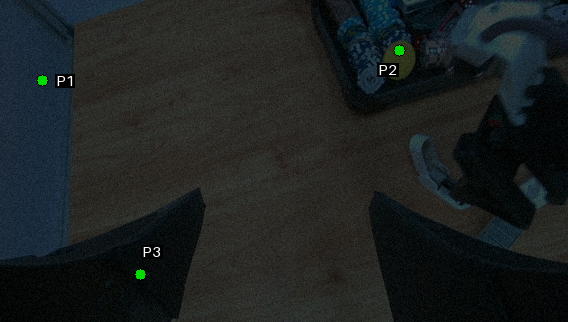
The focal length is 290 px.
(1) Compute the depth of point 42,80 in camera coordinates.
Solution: 20.2 in
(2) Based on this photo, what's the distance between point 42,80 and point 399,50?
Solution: 23.7 in
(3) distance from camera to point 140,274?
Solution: 3.3 in
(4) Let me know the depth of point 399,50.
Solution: 15.1 in
